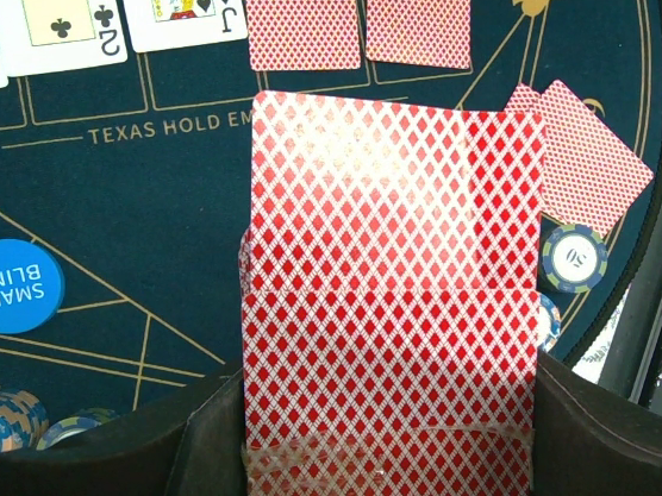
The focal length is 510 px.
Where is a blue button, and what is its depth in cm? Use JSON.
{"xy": [8, 284], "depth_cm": 26.7}
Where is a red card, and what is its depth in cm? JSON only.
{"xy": [416, 16], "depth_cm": 30.5}
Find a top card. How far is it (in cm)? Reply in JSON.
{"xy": [181, 17], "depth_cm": 28.5}
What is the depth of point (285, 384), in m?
0.10
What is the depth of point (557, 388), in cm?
10.2
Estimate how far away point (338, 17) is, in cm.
29.8
